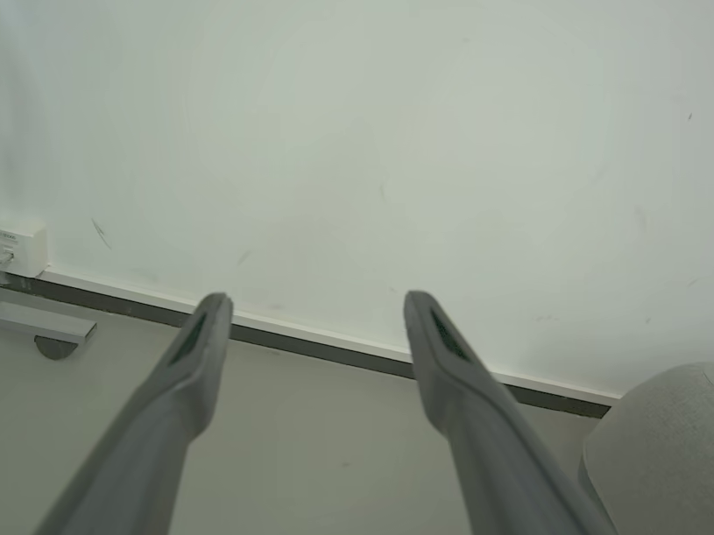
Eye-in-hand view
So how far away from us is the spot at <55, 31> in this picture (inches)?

About 22.1 inches from the camera.

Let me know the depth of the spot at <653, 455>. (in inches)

Maybe 22.5 inches.

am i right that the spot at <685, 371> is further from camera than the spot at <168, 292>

No.

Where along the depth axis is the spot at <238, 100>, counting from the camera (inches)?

That's 24.5 inches.

